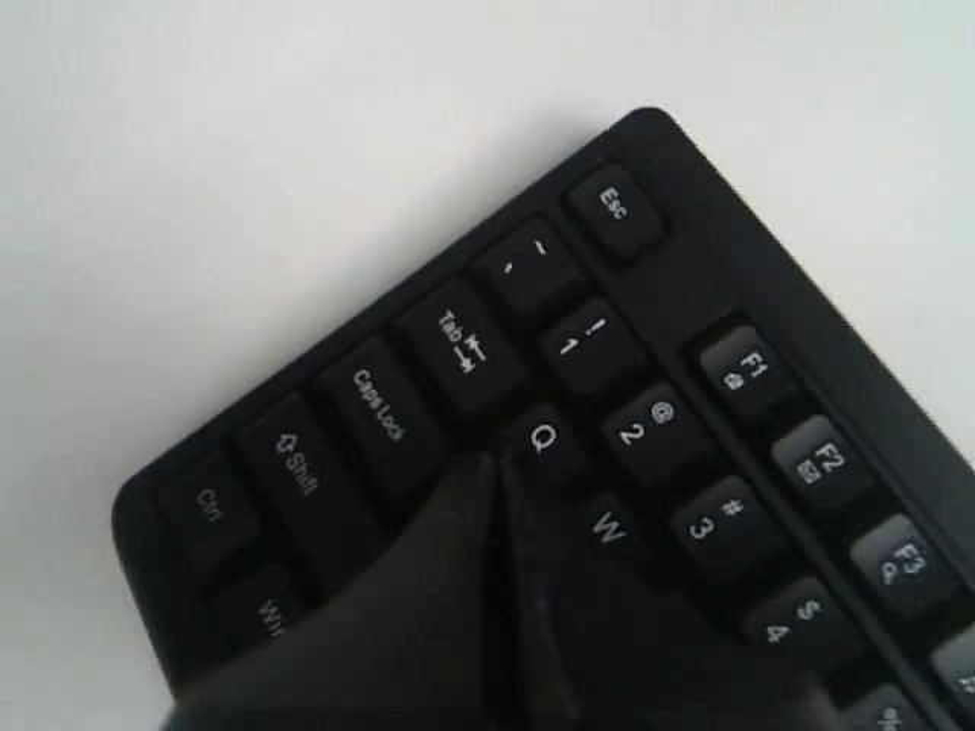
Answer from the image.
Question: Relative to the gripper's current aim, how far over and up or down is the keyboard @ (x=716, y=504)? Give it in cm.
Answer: 3.7 centimeters right and 0.3 centimeters up

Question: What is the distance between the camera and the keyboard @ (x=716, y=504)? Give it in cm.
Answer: 12.6 centimeters

